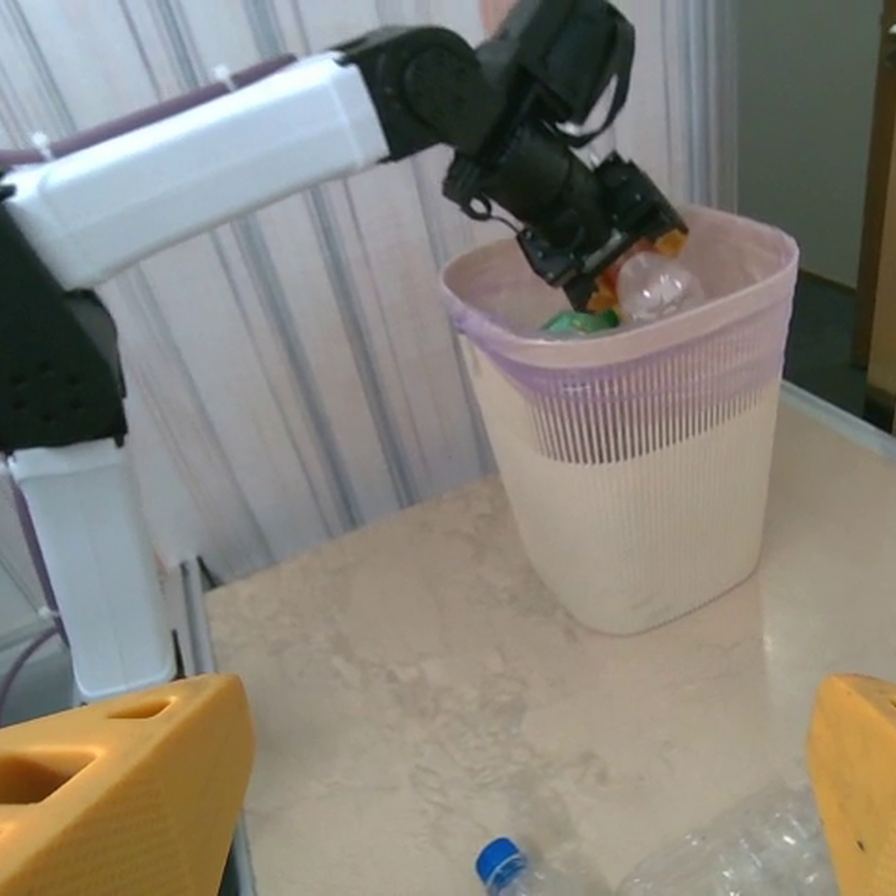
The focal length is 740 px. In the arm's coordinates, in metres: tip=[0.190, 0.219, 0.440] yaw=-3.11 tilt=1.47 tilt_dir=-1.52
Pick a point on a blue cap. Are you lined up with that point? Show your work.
Blue cap: at (499, 865)
Spot straight below the gripper: below the picture
Error right in the picture ~ -0.074 m
Error up in the picture ~ 0.186 m
Picture right, in the arm's axes = (cos(yaw), sin(yaw)) = (cos(-3.11), sin(-3.11)) = (-1.000, -0.032)
Picture up, in the arm's axes = (-sin(yaw), cos(yaw)) = (0.032, -1.000)
Move = error right * picture right + error up * picture up = -0.074 * (-1.000, -0.032) + 0.186 * (0.032, -1.000) = (0.080, -0.184) m
Target = tip + move = (0.190, 0.219) + (0.080, -0.184) = (0.270, 0.035) m
Distance to move = sqrt(0.080**2 + (-0.184)**2) = 0.201 m
Lined up (within 0.02 m)? 0.201 >= 0.02, so no
